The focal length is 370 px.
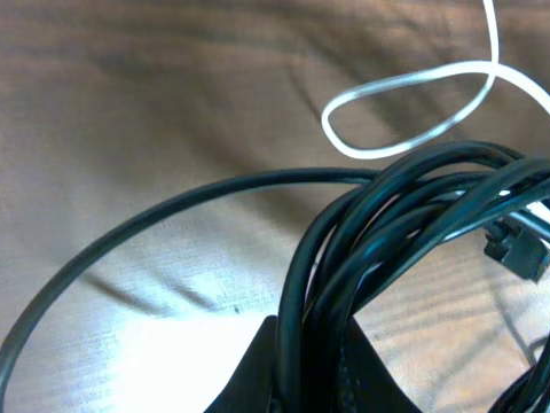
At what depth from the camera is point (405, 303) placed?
22.6 centimetres

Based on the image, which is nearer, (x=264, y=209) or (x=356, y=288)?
(x=356, y=288)

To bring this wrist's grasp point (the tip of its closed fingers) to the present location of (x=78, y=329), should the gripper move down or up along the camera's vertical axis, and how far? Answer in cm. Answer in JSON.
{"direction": "down", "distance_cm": 2.5}

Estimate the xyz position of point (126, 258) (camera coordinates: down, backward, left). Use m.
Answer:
(0.025, -0.188, 0.072)

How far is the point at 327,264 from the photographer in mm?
87

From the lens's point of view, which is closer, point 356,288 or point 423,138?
point 356,288

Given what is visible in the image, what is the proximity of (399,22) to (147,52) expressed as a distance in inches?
5.51

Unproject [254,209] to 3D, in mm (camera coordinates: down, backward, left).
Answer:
(2, -200, 10)

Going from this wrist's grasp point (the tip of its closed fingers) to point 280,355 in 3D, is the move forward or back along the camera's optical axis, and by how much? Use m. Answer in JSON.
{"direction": "back", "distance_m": 0.020}

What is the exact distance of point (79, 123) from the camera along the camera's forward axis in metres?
0.179

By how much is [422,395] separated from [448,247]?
0.099 m

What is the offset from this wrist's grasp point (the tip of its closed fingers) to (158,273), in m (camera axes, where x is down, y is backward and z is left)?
(0.000, -0.097, 0.066)

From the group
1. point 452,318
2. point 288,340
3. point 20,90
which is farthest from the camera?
point 452,318

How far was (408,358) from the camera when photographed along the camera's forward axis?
23.0 centimetres

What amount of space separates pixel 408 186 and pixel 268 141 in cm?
11.8

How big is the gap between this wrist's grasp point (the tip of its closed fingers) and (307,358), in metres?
0.015

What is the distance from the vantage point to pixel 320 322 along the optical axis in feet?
0.270

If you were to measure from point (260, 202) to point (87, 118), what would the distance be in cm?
9.0

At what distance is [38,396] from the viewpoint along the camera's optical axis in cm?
18.5

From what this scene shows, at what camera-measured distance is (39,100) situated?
17.5cm

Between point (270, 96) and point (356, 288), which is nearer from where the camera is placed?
point (356, 288)

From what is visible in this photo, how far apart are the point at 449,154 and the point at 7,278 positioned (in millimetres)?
191

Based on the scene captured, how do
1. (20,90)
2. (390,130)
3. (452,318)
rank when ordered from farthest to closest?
(452,318) > (390,130) > (20,90)

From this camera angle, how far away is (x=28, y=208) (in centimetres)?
17.7

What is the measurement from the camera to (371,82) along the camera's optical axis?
20.9 centimetres

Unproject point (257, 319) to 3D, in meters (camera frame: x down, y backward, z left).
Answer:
(0.062, -0.206, 0.009)

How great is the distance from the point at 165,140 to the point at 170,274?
0.220 feet
